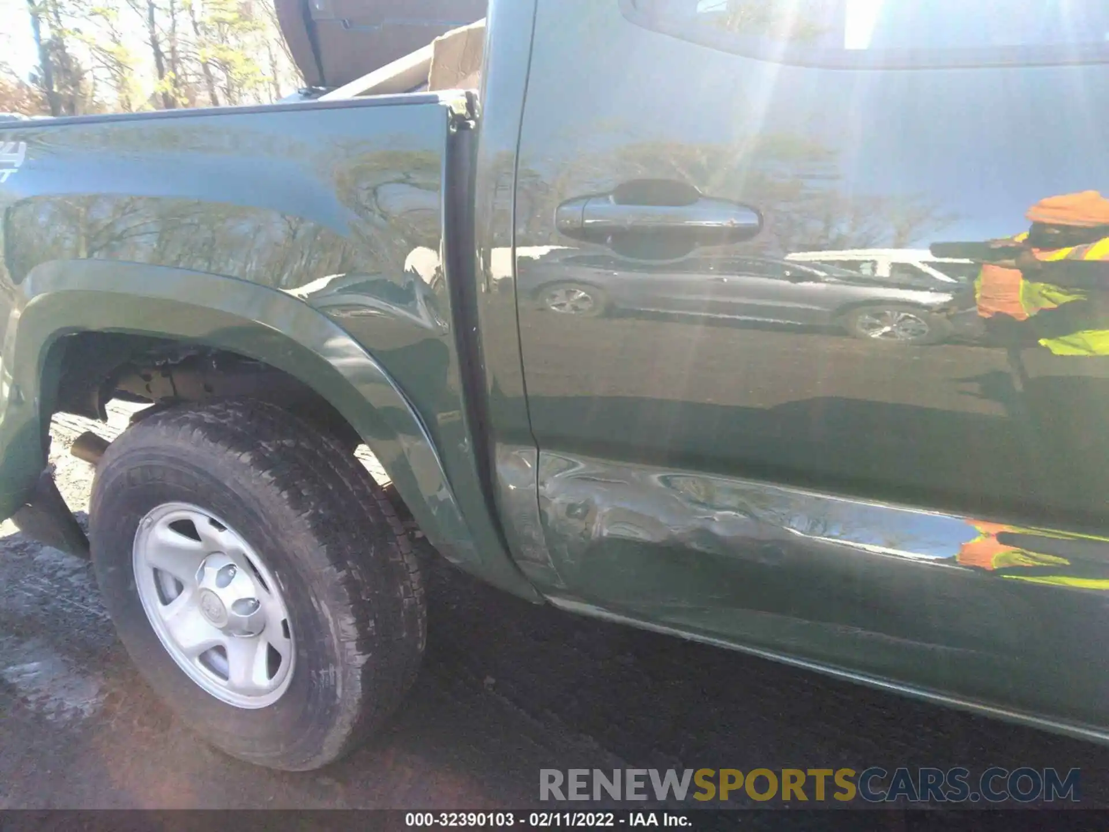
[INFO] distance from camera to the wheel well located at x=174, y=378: 229 cm.
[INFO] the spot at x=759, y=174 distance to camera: 149 cm.
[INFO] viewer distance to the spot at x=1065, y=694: 153 cm.
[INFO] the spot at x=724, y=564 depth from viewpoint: 165 cm.
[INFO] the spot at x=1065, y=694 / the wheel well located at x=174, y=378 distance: 183 cm.
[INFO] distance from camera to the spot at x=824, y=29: 150 cm.
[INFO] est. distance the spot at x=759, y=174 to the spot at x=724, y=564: 61 cm.
